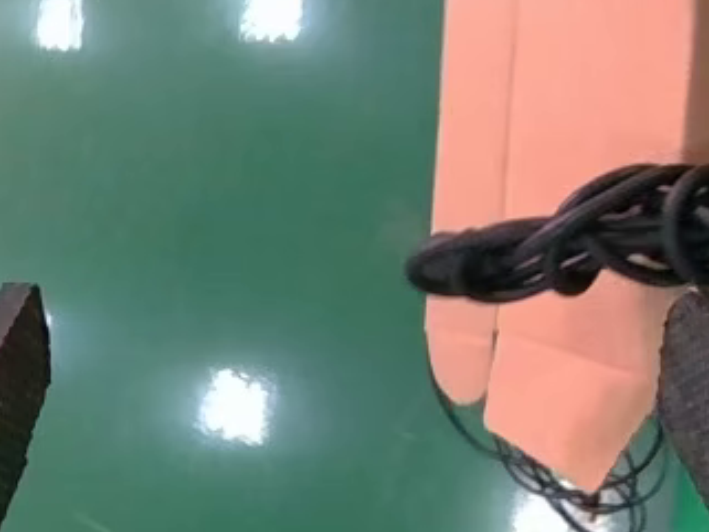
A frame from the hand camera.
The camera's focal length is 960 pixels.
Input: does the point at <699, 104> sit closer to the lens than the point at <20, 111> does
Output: yes
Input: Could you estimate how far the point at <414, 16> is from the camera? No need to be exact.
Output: ~4 feet
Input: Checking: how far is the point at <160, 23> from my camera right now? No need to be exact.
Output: ~5 feet
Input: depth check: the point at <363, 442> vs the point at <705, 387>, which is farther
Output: the point at <363, 442>
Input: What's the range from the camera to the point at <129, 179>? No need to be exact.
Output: ~6 feet
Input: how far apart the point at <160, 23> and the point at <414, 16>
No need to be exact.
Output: ~2 feet
